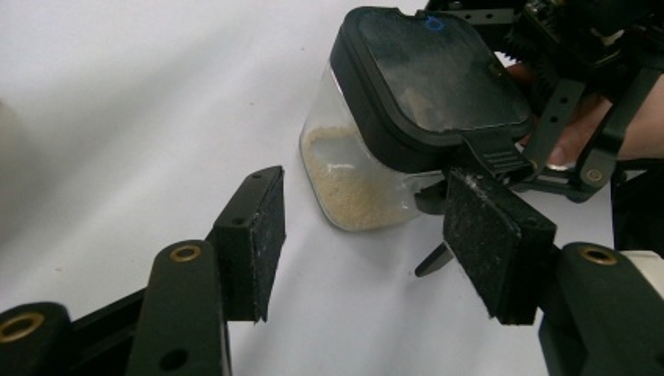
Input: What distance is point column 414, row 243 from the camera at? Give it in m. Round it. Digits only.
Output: 0.20
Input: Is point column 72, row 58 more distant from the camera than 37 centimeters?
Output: nope
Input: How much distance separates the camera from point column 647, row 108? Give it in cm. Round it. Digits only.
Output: 17
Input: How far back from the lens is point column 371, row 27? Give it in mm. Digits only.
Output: 133
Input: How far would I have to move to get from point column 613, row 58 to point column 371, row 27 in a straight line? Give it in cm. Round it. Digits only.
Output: 10
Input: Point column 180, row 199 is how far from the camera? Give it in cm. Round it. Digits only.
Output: 17
